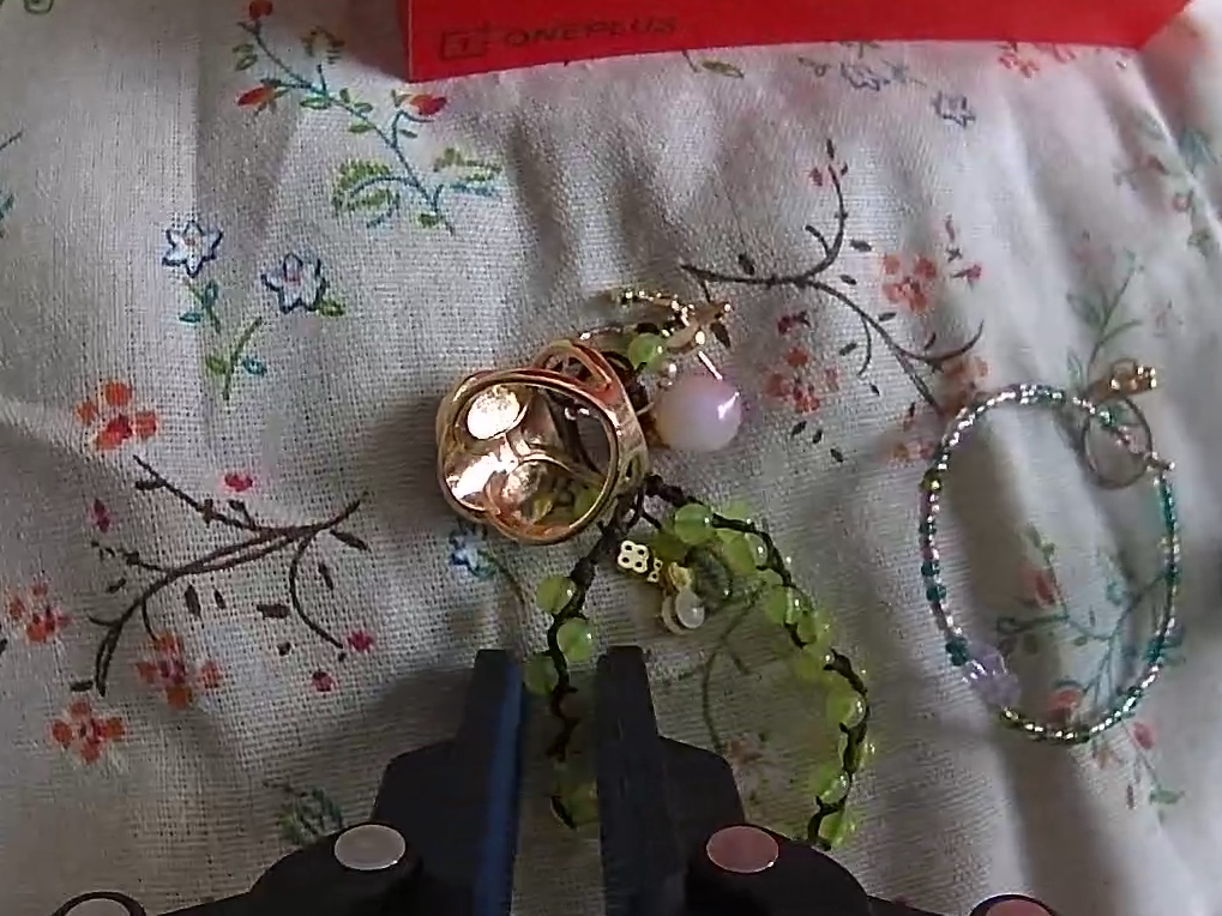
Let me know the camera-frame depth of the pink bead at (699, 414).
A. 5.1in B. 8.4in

A

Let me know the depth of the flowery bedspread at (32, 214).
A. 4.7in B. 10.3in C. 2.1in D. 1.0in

A

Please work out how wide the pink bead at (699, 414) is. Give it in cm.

1.3cm

